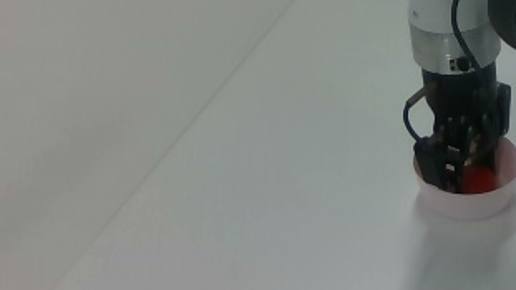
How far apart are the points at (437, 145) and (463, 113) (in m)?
0.043
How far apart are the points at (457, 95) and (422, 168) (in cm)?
9.0
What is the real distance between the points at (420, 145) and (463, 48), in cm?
11.6
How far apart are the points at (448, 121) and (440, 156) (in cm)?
3.5
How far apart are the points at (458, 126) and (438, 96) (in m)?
0.046
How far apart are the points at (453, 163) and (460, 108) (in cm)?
7.2
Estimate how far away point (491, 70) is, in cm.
98.1
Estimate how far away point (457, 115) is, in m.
0.991
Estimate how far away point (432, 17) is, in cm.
92.8
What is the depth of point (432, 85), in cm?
98.6
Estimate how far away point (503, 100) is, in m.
1.067
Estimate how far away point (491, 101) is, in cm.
99.7
